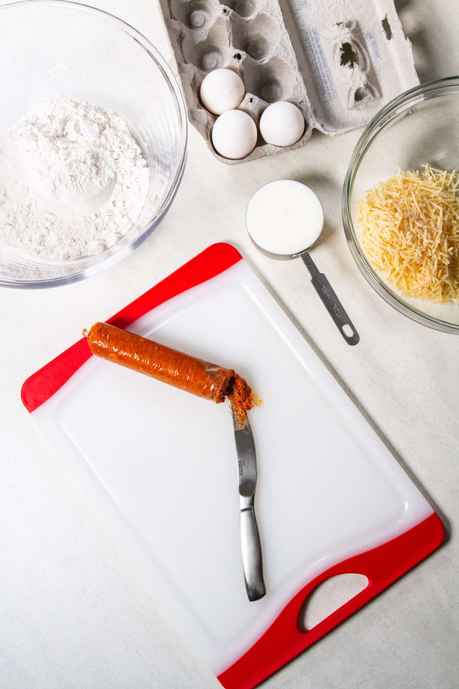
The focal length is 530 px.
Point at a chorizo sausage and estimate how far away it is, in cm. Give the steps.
Pixel: (160, 362)
Edges: (84, 333), (232, 386)
Apparent size = √((232 − 84)² + (386 − 333)²) = 157 px
True size ≈ 15.5 cm
Depth = focal length × true size / apparent size = 530 × 15.5 / 157 = 52.3 cm
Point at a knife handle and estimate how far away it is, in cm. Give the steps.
Pixel: (252, 554)
Edges: (247, 507), (256, 600)
Apparent size = √((256 − 247)² + (600 − 507)²) = 93 px
True size ≈ 9.5 cm
Depth = focal length × true size / apparent size = 530 × 9.5 / 93 = 54.1 cm
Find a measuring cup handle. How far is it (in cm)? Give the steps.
Pixel: (335, 308)
Edges: (315, 273), (355, 344)
Apparent size = √((355 − 315)² + (344 − 273)²) = 81 px
True size ≈ 8.6 cm
Depth = focal length × true size / apparent size = 530 × 8.6 / 81 = 56.3 cm
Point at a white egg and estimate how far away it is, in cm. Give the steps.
Pixel: (234, 134)
Edges: (232, 159), (236, 110)
Apparent size = √((236 − 232)² + (159 − 110)²) = 49 px
True size ≈ 4.9 cm
Depth = focal length × true size / apparent size = 530 × 4.9 / 49 = 53.0 cm
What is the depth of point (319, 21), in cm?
56.0
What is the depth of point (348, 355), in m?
0.57
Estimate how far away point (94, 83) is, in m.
0.58
